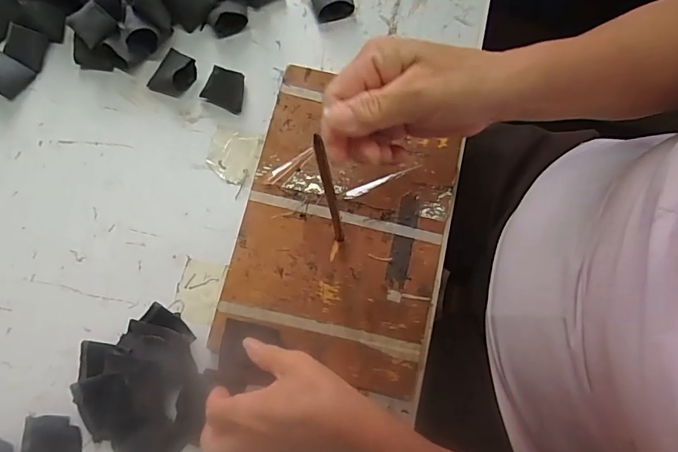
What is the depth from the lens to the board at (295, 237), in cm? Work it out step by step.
Edges: (293, 64), (217, 351)
Physical size across the view: about 26.7 cm
Size in pixels = sqrt((293 - 217)^2 + (351 - 64)^2) = 297 px
Focal length: about 450 px
Depth = focal length * physical size / size in pixels = 450 * 26.7 / 297 = 40.5 cm
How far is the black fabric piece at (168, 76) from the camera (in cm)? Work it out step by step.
Edges: (188, 56), (163, 94)
Physical size across the view: about 4.4 cm
Size in pixels = sqrt((188 - 163)^2 + (94 - 56)^2) = 45 px
Depth = focal length * physical size / size in pixels = 450 * 4.4 / 45 = 44.0 cm
